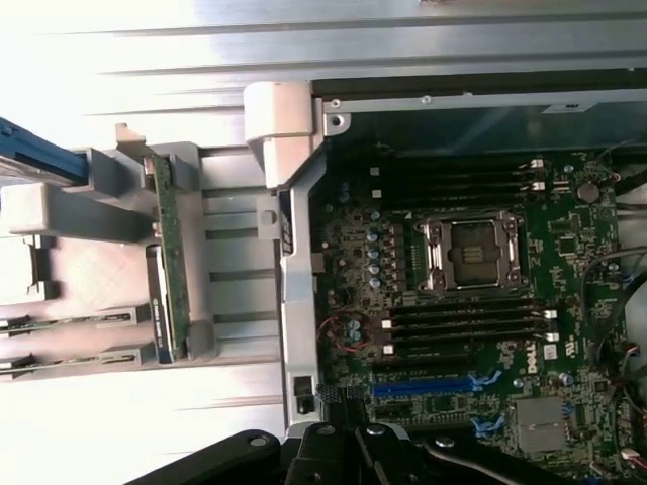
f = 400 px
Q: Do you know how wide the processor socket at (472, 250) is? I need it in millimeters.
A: 86 mm
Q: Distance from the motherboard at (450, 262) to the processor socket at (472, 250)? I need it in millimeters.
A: 24 mm
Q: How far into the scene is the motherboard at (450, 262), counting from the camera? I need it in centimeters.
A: 36.2 cm
